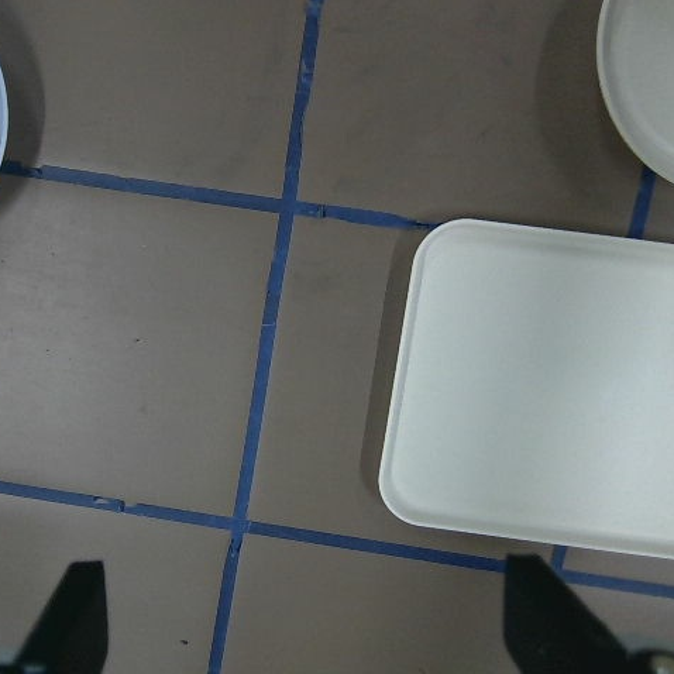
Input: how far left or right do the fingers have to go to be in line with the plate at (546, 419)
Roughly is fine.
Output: right 0.19 meters
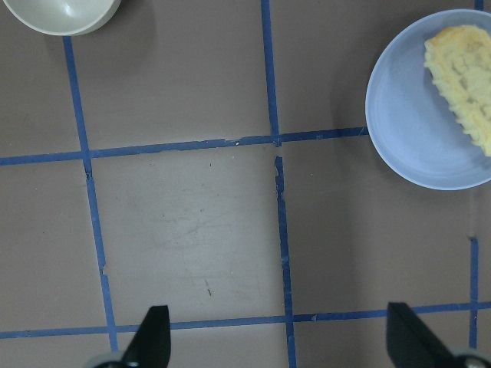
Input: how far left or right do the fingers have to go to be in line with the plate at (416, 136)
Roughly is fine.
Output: right 0.19 meters
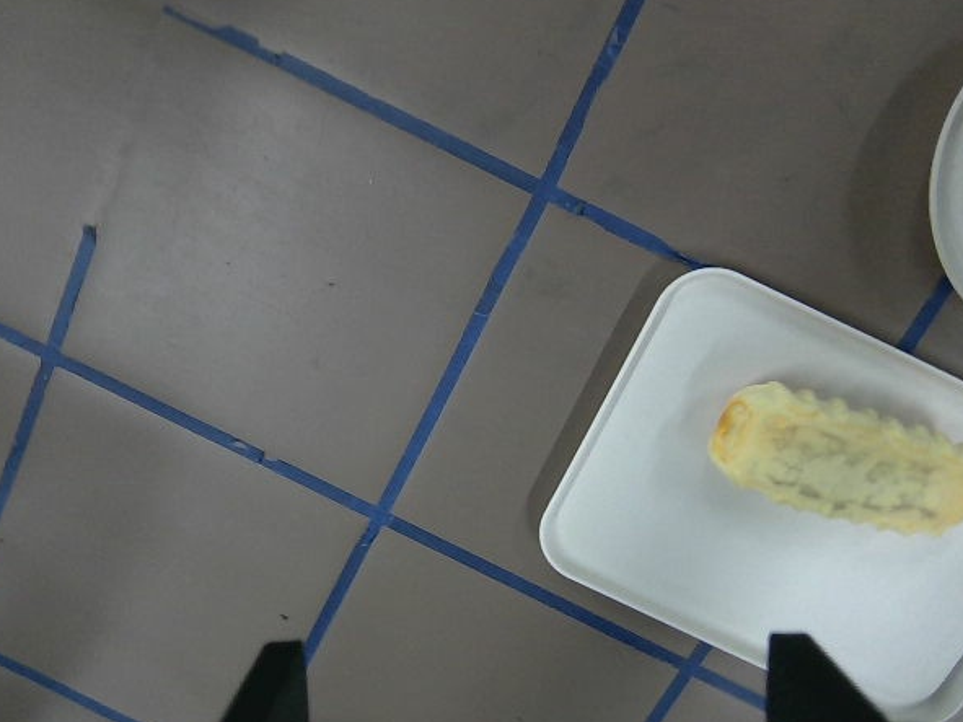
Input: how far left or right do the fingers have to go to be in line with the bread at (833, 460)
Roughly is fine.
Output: right 0.19 meters
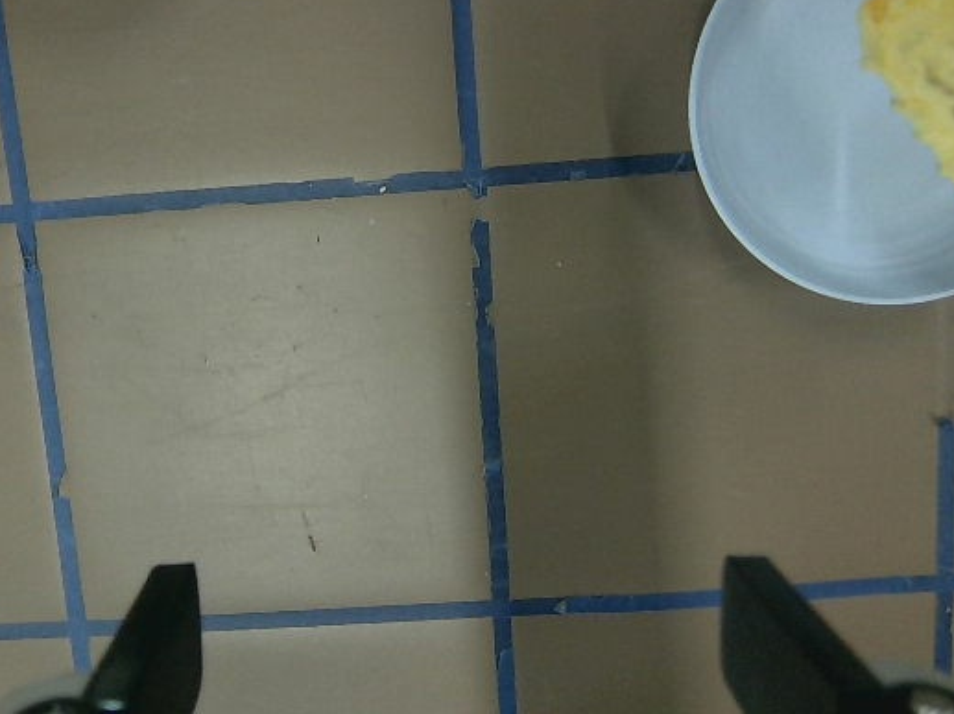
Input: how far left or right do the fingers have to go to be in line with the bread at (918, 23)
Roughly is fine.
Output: right 0.22 meters
